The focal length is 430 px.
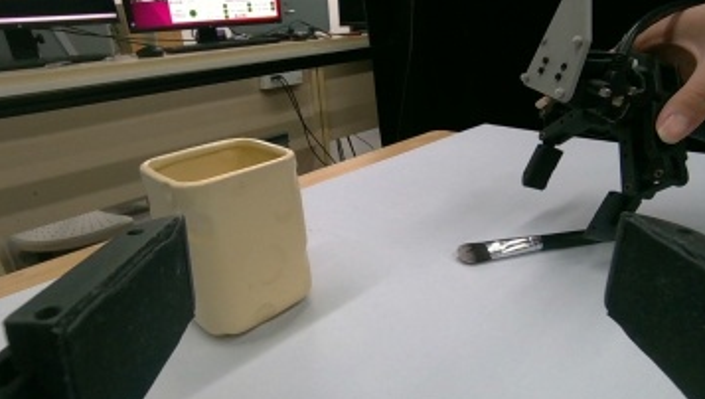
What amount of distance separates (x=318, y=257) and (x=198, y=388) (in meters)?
0.151

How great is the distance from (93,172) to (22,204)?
204 mm

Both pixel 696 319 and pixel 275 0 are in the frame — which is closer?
pixel 696 319

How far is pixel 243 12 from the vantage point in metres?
1.814

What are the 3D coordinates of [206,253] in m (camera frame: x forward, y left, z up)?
(0.249, 0.085, -0.032)

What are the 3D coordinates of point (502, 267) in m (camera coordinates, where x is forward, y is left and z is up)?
(0.333, -0.117, -0.053)

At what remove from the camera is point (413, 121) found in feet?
5.583

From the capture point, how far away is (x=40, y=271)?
42.0 cm

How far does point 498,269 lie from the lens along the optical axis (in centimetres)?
32.9

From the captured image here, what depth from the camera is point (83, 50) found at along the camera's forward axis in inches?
72.85

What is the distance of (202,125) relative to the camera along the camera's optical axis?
1.511 metres

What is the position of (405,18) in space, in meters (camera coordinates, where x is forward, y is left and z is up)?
(1.542, -0.191, 0.649)

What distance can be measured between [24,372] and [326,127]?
186.6 cm

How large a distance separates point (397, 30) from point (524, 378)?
4.947ft

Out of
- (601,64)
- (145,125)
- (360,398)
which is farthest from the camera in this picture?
(145,125)

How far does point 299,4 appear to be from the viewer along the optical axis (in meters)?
3.421

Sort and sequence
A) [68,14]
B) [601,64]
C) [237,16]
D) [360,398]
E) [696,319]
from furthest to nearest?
[237,16], [68,14], [601,64], [360,398], [696,319]

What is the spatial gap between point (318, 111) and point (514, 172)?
1392 mm

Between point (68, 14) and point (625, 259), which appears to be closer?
point (625, 259)

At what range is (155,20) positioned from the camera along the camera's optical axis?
5.478 feet

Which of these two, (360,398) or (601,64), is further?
(601,64)

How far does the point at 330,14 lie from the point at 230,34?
6.020ft

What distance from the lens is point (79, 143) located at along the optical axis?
1.283m
